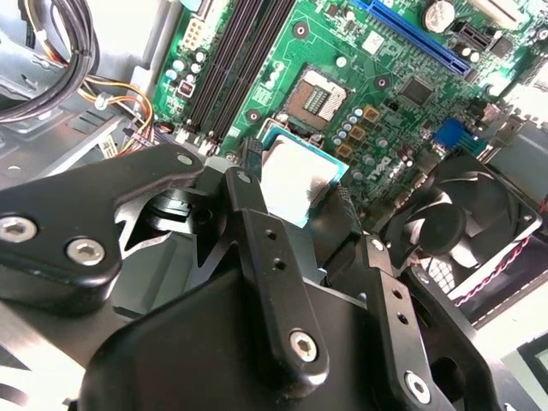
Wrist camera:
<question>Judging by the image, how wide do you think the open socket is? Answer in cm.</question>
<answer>I'd estimate 3.9 centimetres.</answer>
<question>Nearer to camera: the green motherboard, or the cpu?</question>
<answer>It looks like the cpu is nearer.</answer>
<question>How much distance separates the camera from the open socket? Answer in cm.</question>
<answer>I'd estimate 27.2 centimetres.</answer>
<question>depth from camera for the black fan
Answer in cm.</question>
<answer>I'd estimate 21.0 centimetres.</answer>
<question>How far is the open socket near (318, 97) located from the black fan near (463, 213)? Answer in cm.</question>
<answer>They're about 13.8 centimetres apart.</answer>
